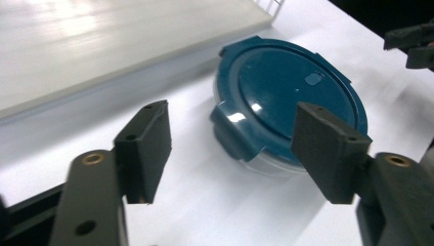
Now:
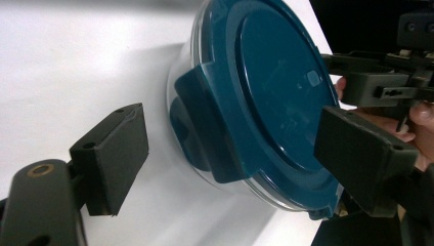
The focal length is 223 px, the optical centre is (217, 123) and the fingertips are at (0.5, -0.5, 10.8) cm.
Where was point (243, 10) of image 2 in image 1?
[241, 62]
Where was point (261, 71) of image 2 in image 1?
[259, 92]
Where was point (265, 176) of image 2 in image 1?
[279, 155]
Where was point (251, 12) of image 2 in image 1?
[247, 60]
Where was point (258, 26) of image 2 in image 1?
[254, 65]
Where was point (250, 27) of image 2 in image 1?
[247, 69]
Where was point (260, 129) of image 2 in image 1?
[267, 127]
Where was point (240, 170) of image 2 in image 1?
[253, 151]
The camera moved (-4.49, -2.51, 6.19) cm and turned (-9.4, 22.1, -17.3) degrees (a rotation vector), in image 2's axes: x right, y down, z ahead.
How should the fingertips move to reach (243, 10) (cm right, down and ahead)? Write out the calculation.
Match in image 1: (241, 62)
Lens distortion: small
Without the rotation = (241, 62) rotated by (9.4, -22.1, 17.3) degrees = (178, 16)
Disparity in x = 178 − 243 = -65 px
Pixels from centre = 178 − 217 = -39 px
Depth = (focal length × move right − pixels from centre × move ahead) ÷ disparity = (223 × (-4.49) − (-39) × 6.19) ÷ (-65) = (-1001.27 − (-241.41)) ÷ (-65) = -759.86 ÷ (-65) = 11.7 cm
Right of the camera = (x − centre x) × depth ÷ focal length = (243 − 217) × 11.7 ÷ 223 = 1.4 cm
Down from the camera = (y − centre y) × depth ÷ focal length = (10 − 123) × 11.7 ÷ 223 = -5.9 cm
From the fingertips = (right, down, depth) − fingertips = (1.4, -5.9, 11.7) − (0.5, -0.5, 10.8) = (0.9, -5.4, 0.9) cm
Is that point where the fingertips would close? no
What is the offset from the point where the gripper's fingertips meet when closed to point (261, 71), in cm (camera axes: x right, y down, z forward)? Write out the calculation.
Match in image 1: (259, 92)
Lens distortion: small
Without the rotation = (259, 92) rotated by (9.4, -22.1, 17.3) degrees = (186, 55)
Disparity in x = 186 − 261 = -75 px
Pixels from centre = 186 − 217 = -31 px
Depth = (focal length × move right − pixels from centre × move ahead) ÷ disparity = (223 × (-4.49) − (-31) × 6.19) ÷ (-75) = (-1001.27 − (-191.89)) ÷ (-75) = -809.38 ÷ (-75) = 10.8 cm
Right of the camera = (x − centre x) × depth ÷ focal length = (261 − 217) × 10.8 ÷ 223 = 2.1 cm
Down from the camera = (y − centre y) × depth ÷ focal length = (71 − 123) × 10.8 ÷ 223 = -2.5 cm
From the fingertips = (right, down, depth) − fingertips = (2.1, -2.5, 10.8) − (0.5, -0.5, 10.8) = (1.6, -2.0, 0.0) cm
Is that point where the fingertips would close? no
